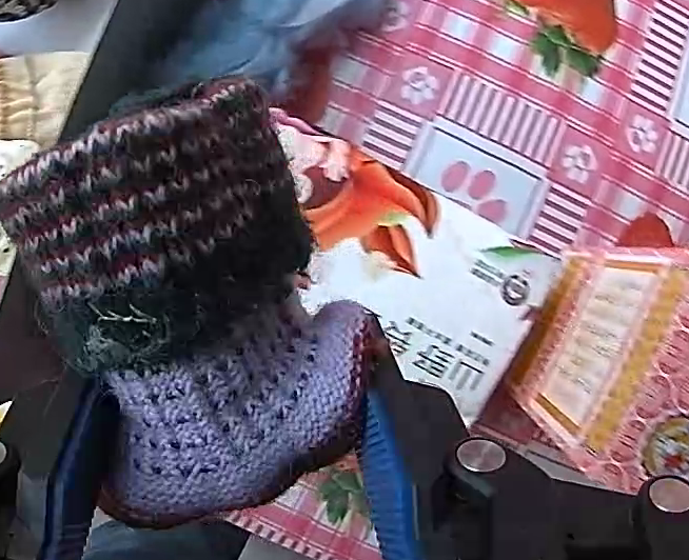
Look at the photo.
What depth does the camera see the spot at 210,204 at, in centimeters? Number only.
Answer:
9.1
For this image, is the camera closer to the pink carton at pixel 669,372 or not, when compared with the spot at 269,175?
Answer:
no
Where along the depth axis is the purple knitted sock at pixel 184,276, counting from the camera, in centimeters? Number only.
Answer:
9.0
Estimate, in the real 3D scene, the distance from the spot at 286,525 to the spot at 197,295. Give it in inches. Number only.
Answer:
9.9
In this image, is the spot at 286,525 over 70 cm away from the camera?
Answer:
no
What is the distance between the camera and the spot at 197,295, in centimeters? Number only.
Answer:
9.2
